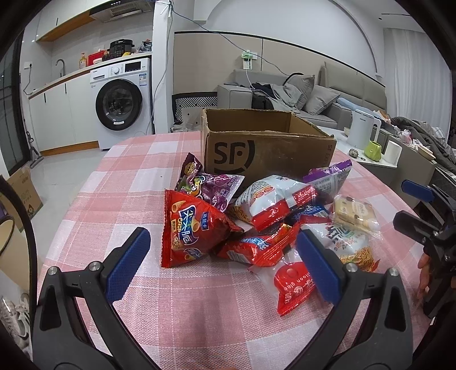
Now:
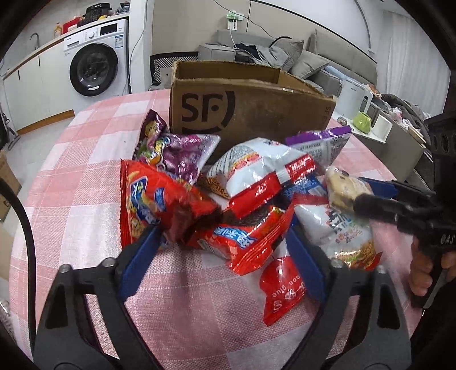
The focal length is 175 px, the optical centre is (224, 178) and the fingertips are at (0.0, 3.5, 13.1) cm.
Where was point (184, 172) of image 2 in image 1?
[216, 203]
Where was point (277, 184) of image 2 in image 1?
[286, 208]
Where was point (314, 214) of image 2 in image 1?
[316, 229]
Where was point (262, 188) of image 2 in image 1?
[275, 210]
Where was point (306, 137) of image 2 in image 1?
[318, 174]
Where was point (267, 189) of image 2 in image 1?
[278, 212]
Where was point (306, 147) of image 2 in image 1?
[319, 183]
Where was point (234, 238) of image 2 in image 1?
[255, 243]
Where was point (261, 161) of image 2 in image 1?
[274, 191]
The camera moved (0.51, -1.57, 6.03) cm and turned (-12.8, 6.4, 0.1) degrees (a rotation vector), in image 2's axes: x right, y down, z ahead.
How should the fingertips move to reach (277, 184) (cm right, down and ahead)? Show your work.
In image 1: (286, 208)
Lens distortion: too large to triangulate
Depth ≈ 14.8 cm
Right of the camera = (x - centre x) · depth / focal length = (277 - 224) · 14.8 / 175 = 4.5 cm
Down from the camera = (y - centre y) · depth / focal length = (184 - 178) · 14.8 / 175 = 0.5 cm
Offset = (right, down, depth) - fingertips = (4.5, 0.5, 14.8) - (0.0, 3.5, 13.1) = (4.5, -3.0, 1.7) cm
Between the fingers? no
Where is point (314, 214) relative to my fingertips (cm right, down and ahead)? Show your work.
In image 1: (316, 229)
Lens distortion: too large to triangulate
Depth ≈ 13.8 cm
Right of the camera ≈ 7.9 cm
Down from the camera ≈ 3.2 cm
Offset = (right, down, depth) - fingertips = (7.9, 3.2, 13.8) - (0.0, 3.5, 13.1) = (7.9, -0.3, 0.7) cm
Between the fingers? no
